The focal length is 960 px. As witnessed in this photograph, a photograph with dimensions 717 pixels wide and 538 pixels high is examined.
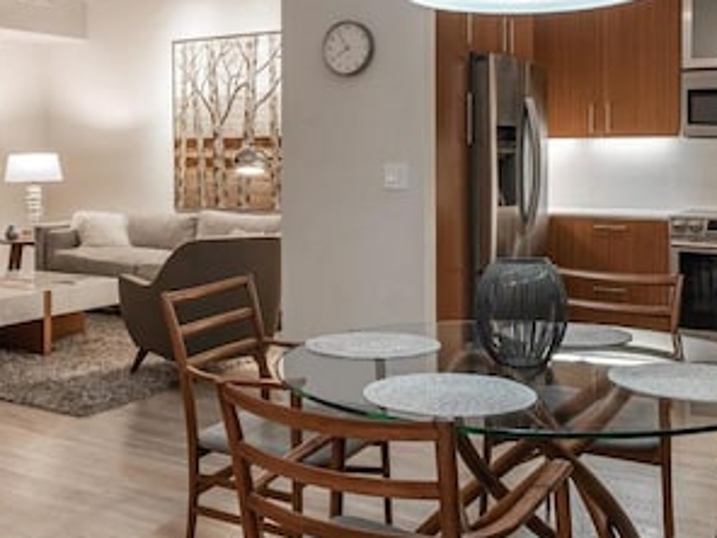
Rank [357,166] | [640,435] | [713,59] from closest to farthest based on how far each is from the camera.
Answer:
[640,435], [357,166], [713,59]

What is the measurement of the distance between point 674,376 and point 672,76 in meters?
3.74

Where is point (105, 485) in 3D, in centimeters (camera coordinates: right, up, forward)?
(-97, -82, 371)

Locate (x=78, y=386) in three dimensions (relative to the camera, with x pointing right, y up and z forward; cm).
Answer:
(-150, -63, 517)

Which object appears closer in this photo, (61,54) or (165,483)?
(165,483)

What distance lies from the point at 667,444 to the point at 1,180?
730 cm

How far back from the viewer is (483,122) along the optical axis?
4.54m

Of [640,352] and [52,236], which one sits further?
[52,236]

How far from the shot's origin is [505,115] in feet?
15.4

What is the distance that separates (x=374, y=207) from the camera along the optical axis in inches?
169

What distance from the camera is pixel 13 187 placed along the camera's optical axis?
8829mm

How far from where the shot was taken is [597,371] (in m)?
2.40

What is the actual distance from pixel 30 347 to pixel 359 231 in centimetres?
275

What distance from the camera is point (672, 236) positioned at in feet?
17.8

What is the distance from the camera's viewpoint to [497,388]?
7.27 ft

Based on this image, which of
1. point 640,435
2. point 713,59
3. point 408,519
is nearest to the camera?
point 640,435

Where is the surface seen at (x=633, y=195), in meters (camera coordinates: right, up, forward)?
(1.70, 0.46, 6.02)

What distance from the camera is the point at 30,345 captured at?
19.8ft

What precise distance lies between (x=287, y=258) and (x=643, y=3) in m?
2.75

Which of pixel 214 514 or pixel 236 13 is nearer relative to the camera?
pixel 214 514

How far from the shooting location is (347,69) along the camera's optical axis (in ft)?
14.0

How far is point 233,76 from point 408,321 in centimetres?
425

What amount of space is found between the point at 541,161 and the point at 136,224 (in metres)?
4.16
